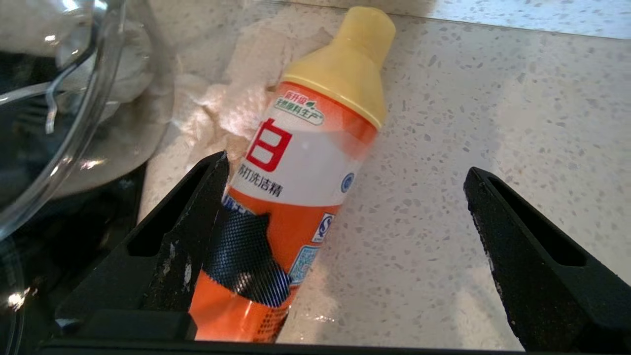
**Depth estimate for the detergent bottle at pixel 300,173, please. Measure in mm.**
The camera sees the detergent bottle at pixel 300,173 at a depth of 138 mm.

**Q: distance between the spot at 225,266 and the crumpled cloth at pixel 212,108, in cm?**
Taking depth into account, the spot at 225,266 and the crumpled cloth at pixel 212,108 are 10.2 cm apart.

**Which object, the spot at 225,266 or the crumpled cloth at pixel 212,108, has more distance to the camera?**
Between the spot at 225,266 and the crumpled cloth at pixel 212,108, the more distant from the lens is the crumpled cloth at pixel 212,108.

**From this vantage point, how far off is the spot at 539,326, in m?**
The depth of the spot at 539,326 is 0.079 m.

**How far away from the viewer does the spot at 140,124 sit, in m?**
The spot at 140,124 appears at a camera distance of 0.183 m.

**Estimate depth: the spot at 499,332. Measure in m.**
The spot at 499,332 has a depth from the camera of 0.185 m.

